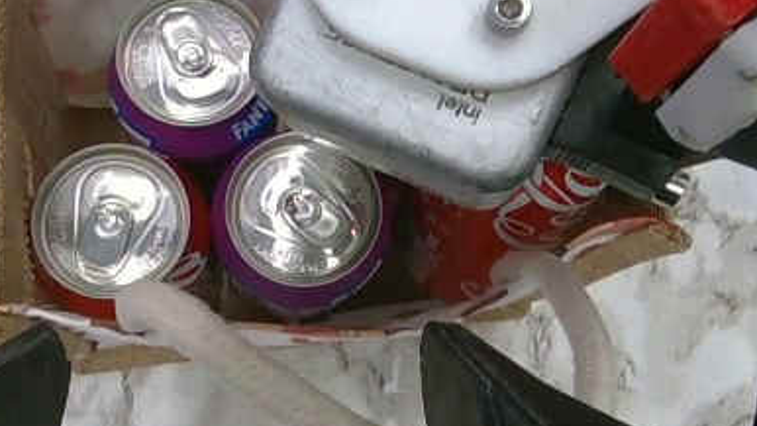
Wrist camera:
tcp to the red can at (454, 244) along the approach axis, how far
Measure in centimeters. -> 8.8 cm
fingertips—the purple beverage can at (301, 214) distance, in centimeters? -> 11.9 cm
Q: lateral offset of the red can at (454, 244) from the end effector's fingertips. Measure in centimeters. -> 6.8 cm right
